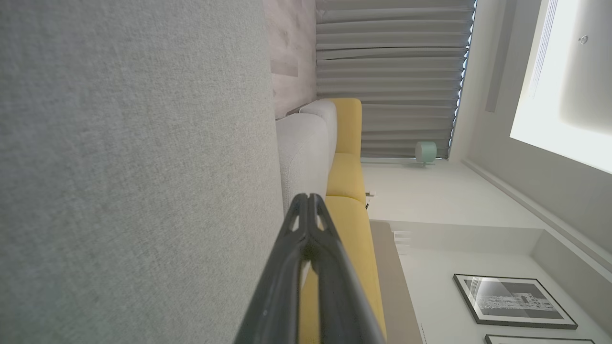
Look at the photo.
Give me the range from the camera to pixel <508, 11>. Use m. Leave out the unit.

2.64

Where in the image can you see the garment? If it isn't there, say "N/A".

N/A

